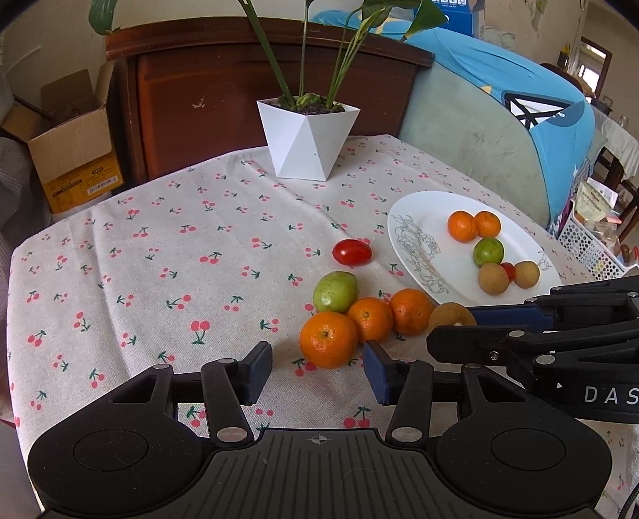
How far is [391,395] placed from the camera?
0.10 metres

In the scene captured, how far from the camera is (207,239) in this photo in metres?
0.23

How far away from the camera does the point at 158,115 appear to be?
0.781 feet

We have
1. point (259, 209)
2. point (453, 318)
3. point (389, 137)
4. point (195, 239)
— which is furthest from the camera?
point (389, 137)

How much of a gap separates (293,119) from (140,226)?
17.6 cm

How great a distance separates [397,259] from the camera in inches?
9.80

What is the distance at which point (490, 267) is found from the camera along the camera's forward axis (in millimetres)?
221

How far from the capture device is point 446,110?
0.43 m

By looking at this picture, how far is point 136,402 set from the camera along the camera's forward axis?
7.0 cm

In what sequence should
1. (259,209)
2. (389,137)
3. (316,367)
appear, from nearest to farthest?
(316,367) → (259,209) → (389,137)

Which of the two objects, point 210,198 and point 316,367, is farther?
point 210,198

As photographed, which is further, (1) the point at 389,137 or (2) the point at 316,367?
(1) the point at 389,137

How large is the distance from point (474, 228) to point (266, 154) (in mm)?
258

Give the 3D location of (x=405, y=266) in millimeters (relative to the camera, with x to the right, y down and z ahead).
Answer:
(64, -7, 222)

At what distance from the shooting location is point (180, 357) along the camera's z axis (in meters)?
0.16

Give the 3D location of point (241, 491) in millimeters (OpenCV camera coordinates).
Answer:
(-14, 38, 41)

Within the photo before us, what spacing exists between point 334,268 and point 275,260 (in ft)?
0.15

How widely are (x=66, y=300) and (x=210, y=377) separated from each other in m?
0.17

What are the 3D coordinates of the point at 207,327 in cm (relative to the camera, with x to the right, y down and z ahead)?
(-7.1, 3.2, 17.6)

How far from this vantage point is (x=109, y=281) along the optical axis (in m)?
0.18

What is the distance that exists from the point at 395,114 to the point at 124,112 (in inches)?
17.02

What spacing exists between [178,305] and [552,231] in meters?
0.59

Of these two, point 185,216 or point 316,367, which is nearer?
point 316,367
